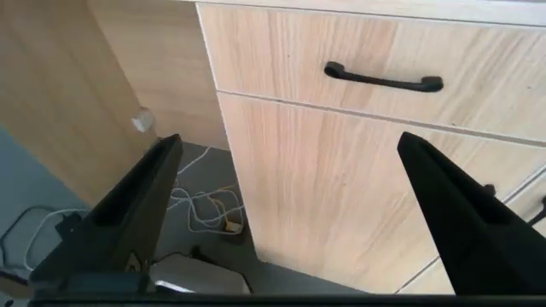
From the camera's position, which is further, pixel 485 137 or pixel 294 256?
pixel 294 256

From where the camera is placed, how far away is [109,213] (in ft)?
0.263

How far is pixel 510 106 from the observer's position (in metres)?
0.333

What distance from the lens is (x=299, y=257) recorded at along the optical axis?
1.045 meters

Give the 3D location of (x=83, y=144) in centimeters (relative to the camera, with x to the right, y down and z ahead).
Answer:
(-74.8, -3.3, 110.1)

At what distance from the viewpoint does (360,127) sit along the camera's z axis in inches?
16.60

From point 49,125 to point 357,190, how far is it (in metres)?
1.037

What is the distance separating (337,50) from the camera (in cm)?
32.6

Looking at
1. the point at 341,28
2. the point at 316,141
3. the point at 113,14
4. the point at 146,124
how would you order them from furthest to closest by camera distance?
the point at 146,124
the point at 113,14
the point at 316,141
the point at 341,28

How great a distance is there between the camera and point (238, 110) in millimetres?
459

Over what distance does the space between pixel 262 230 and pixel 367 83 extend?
27.33 inches

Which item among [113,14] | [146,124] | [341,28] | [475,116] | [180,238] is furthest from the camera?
[146,124]

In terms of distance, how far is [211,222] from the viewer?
1.175 metres

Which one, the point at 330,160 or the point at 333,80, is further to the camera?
the point at 330,160

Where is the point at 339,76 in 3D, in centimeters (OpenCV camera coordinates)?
(8.1, -9.3, 34.1)

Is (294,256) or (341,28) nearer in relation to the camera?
(341,28)

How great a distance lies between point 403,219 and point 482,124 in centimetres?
32.5

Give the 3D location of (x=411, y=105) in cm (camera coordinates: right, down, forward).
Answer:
(18.0, -6.2, 36.4)

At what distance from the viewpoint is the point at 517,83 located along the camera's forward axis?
308mm

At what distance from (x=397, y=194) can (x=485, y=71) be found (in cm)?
30.0

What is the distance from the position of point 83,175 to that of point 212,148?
0.540 metres

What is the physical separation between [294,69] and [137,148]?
4.098ft

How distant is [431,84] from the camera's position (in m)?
0.322
